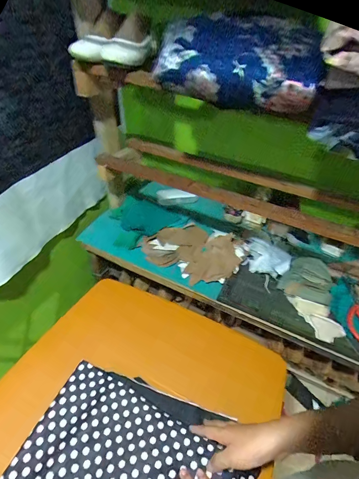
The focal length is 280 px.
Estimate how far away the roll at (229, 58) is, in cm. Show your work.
Opposite edges: (157, 53), (326, 71)
Real span ≈ 31.5 cm
Apparent span = √((326 - 157)² + (71 - 53)²) = 170 px
Distance from the camera = focal length × real span / apparent span = 280 × 31.5 / 170 = 51.9 cm
